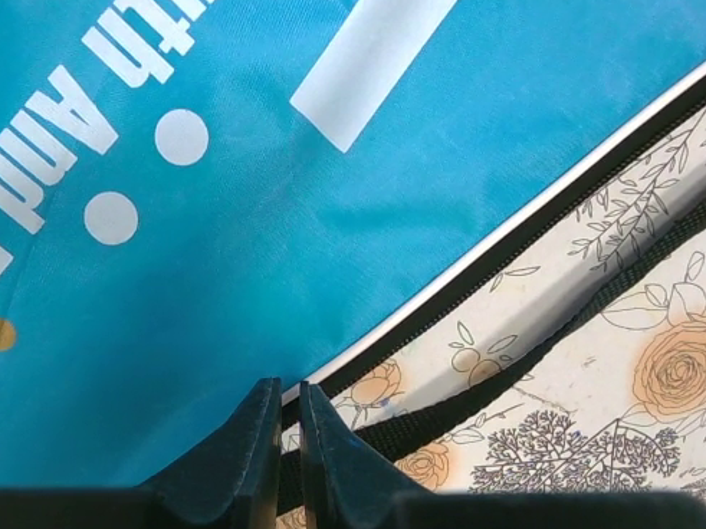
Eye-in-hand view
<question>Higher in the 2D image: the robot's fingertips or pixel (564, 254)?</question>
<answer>pixel (564, 254)</answer>
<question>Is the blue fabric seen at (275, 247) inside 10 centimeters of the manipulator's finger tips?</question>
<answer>yes</answer>
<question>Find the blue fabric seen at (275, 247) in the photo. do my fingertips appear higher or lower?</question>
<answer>lower</answer>
